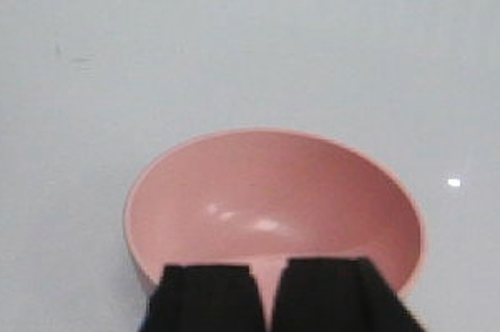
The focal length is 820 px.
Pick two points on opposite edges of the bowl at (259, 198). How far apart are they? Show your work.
Actual span ≈ 13.5 cm
Edge pixels: (125, 223), (422, 223)
Span in pixels = 422 − 125 = 297 px
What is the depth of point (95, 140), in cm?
50.4
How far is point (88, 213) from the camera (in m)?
0.447
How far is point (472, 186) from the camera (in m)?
0.492
